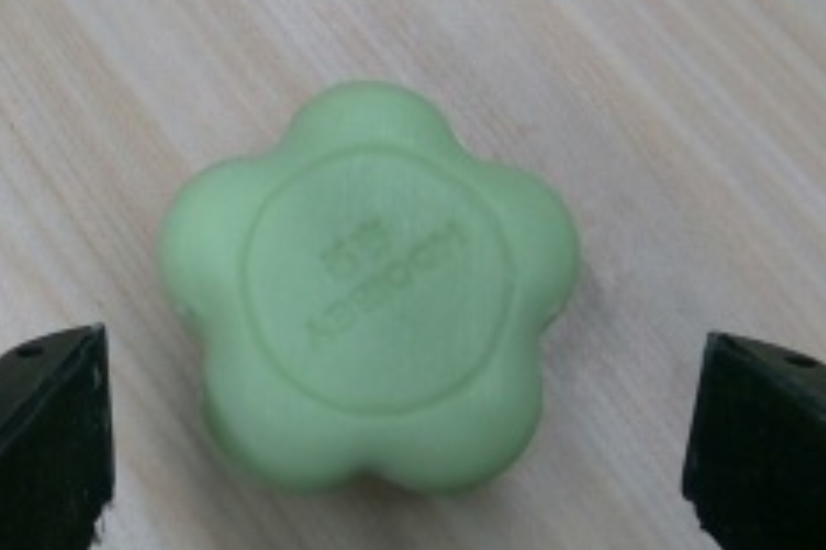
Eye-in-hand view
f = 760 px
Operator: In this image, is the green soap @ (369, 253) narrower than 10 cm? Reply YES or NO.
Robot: YES
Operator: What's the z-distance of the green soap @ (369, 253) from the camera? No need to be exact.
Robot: 11 cm
